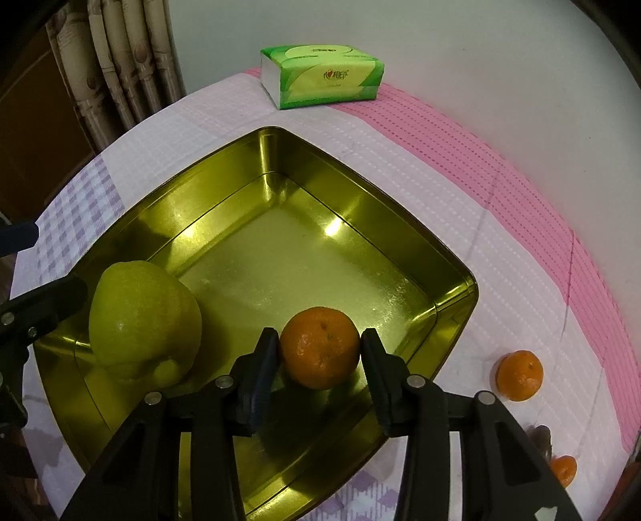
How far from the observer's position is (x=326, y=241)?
168mm

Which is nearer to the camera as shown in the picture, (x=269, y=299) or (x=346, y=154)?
(x=269, y=299)

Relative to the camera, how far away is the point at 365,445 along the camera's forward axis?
0.085 m

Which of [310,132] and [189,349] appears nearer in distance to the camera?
[189,349]

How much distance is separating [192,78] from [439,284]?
1.009m

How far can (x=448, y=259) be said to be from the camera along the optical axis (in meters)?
0.120

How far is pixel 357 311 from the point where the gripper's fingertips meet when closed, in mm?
33

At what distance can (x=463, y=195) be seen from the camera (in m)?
0.204

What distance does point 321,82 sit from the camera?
218 mm

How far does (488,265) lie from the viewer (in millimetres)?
173

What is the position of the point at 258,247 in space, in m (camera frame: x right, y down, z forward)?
(-0.040, -0.016, 0.162)

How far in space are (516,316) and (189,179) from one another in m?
0.269

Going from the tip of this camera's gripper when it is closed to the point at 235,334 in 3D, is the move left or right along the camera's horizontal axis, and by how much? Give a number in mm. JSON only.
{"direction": "left", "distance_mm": 50}

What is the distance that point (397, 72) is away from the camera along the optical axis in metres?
0.268

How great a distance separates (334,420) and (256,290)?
91mm

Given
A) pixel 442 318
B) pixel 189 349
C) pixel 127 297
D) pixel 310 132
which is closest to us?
pixel 127 297

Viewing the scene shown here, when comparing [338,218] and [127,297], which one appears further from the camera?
[338,218]

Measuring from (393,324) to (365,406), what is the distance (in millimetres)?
54

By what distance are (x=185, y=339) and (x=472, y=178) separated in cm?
29.1

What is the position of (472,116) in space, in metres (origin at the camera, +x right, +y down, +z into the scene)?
(0.216, -0.214, 0.242)

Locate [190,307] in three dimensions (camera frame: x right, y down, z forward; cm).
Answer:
(-6.1, 1.8, 10.6)

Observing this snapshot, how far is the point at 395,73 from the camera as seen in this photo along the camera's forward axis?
0.271 metres

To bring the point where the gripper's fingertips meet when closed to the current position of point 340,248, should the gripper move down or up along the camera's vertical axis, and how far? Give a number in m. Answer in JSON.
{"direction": "up", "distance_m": 0.051}

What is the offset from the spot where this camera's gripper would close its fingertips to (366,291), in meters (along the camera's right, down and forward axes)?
(0.030, -0.023, 0.026)

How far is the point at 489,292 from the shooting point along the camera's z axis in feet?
0.535

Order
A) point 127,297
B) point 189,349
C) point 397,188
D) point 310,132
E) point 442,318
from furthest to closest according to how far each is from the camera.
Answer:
point 310,132 → point 397,188 → point 442,318 → point 189,349 → point 127,297
